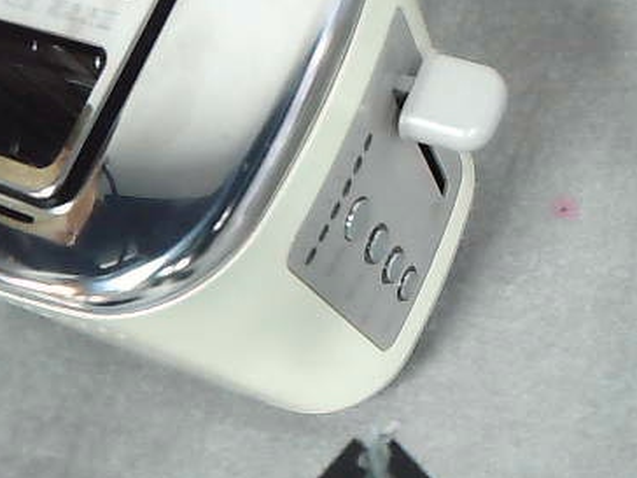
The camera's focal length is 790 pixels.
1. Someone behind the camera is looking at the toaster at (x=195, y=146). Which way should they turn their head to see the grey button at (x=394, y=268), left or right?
right
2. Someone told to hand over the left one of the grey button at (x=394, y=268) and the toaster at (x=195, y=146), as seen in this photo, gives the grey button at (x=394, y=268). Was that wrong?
yes
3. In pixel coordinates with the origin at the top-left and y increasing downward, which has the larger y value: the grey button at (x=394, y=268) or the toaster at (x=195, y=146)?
the grey button
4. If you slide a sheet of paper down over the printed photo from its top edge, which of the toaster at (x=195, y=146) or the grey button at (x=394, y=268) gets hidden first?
the toaster
